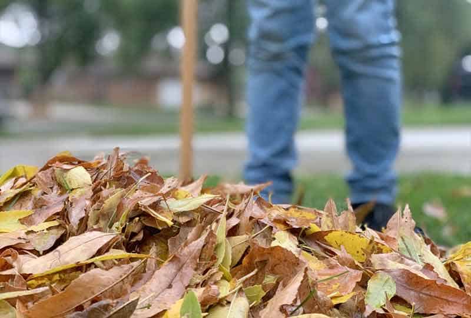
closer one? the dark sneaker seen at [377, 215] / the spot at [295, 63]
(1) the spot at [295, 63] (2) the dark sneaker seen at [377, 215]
(2)
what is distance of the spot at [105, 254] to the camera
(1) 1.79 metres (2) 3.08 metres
(1)
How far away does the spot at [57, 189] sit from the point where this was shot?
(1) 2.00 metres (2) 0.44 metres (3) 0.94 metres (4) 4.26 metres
(1)
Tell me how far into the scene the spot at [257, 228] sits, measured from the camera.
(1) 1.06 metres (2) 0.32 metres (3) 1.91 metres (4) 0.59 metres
(3)
